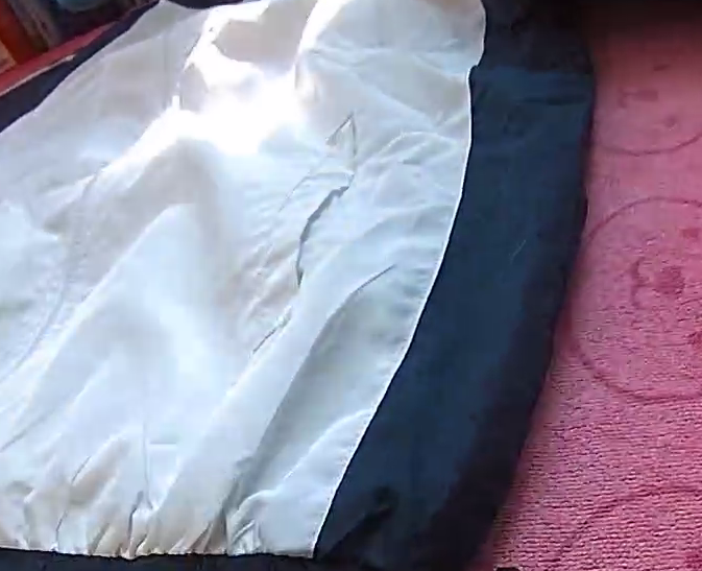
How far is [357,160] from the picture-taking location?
312 mm

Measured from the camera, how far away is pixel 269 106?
1.247ft

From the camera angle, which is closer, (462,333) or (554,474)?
(554,474)

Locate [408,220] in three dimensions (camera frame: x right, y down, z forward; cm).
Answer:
(2.0, -2.3, 27.1)

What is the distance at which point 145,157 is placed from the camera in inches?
15.26

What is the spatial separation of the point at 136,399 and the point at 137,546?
0.054 metres

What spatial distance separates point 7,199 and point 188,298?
0.766 ft

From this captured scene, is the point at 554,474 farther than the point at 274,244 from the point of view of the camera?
No

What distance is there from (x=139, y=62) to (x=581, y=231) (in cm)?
33.9

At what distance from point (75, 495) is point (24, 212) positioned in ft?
0.786

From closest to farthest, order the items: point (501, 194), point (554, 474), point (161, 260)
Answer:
point (554, 474) → point (501, 194) → point (161, 260)

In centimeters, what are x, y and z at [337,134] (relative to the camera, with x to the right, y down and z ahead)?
(-0.5, -6.5, 33.0)

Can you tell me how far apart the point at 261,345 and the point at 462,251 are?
0.071m

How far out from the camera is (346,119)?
335mm

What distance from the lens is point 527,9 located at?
35.1cm

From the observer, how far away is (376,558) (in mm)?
177

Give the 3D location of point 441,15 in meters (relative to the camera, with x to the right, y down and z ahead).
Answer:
(0.047, -0.141, 0.389)

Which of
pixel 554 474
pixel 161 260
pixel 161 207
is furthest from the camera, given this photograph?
pixel 161 207

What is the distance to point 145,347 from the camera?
26.7cm

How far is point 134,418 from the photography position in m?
0.237

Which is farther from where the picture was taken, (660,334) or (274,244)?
(274,244)

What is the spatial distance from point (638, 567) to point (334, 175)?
0.193 metres

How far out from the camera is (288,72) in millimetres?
405
